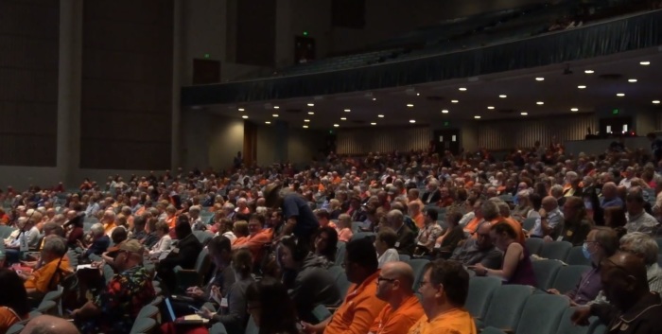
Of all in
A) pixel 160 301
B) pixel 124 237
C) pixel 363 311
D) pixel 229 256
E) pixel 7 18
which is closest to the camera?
pixel 363 311

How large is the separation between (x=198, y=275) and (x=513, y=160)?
39.4ft

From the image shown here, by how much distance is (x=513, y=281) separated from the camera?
5.98 meters

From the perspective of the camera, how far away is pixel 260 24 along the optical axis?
29656 millimetres

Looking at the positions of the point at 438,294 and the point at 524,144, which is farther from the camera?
the point at 524,144

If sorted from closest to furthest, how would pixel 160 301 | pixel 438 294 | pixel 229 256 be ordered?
pixel 438 294, pixel 160 301, pixel 229 256

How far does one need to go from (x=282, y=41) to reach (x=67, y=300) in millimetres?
23616

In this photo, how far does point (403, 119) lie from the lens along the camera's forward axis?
29094mm

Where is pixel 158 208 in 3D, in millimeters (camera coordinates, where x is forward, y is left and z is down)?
(14320, 2780, 670)

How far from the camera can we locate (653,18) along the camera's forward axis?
14.3m

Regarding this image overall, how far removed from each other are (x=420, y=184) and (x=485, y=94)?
482cm

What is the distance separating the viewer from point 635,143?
19.0m

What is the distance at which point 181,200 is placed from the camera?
18672 mm

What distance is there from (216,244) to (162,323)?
1307mm

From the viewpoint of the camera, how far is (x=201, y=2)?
2845 centimetres

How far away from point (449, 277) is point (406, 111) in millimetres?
22873

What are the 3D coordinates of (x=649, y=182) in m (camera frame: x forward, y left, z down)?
(11.69, -4.18, 0.20)

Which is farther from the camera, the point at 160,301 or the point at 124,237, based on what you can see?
the point at 124,237

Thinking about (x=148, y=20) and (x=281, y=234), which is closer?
(x=281, y=234)

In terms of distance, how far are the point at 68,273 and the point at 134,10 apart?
21.0 metres

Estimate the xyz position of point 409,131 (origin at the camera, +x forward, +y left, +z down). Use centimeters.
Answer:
(3070, -273, -121)

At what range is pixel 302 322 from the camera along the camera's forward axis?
5371 millimetres

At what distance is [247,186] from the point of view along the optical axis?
2064 cm
